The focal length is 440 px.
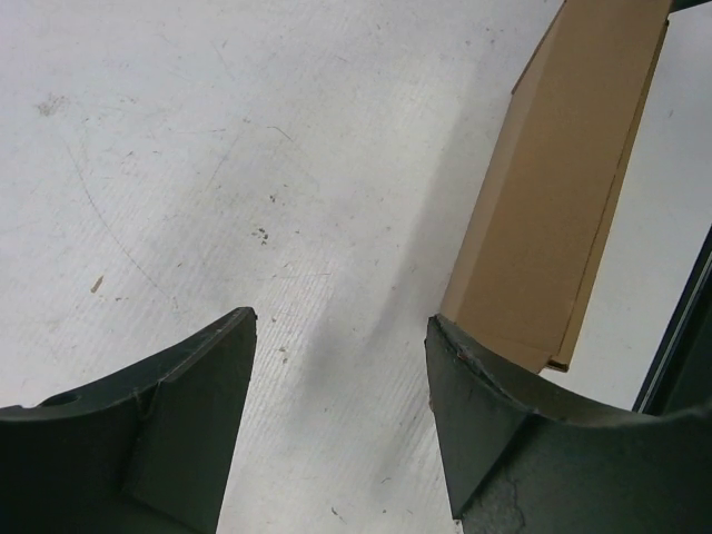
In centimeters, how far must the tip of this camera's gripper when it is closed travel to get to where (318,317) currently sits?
13.6

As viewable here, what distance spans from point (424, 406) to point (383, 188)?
0.145 m

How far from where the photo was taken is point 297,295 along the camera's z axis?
0.935 ft

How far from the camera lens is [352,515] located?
10.61 inches

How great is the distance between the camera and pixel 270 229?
0.290 metres

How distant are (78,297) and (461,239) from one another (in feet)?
0.832

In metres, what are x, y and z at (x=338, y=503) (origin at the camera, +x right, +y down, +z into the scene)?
(-0.009, 0.144, 0.270)

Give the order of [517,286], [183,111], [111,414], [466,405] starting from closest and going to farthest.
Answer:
[111,414], [466,405], [517,286], [183,111]

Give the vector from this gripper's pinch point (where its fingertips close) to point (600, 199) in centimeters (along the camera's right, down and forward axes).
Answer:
(10.9, -4.8, 3.4)

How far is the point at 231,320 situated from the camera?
132 millimetres

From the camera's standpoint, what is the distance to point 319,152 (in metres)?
0.297

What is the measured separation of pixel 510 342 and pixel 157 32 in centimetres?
31.0

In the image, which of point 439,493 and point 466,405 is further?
point 439,493

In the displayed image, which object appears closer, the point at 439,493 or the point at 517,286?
the point at 517,286

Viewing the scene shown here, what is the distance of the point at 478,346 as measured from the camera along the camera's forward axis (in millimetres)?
110

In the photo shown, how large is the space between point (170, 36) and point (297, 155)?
0.414ft

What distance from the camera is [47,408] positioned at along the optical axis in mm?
68

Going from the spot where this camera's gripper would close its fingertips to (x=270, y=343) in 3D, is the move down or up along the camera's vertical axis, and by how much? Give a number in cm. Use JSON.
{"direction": "down", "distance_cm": 2.9}

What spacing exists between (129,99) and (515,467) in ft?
1.081

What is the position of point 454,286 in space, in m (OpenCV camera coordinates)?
(0.056, 0.008, 0.243)

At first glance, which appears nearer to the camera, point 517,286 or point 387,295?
point 517,286

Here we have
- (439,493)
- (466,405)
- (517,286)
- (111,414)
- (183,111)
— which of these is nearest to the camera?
(111,414)

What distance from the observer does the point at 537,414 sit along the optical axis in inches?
2.58

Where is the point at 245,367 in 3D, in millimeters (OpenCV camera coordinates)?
(-35, 31, 140)

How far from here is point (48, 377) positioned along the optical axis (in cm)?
27.6

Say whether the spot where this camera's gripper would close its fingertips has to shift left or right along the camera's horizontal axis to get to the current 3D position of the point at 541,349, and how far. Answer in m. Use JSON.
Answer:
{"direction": "right", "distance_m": 0.081}

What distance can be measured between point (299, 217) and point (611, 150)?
0.181 m
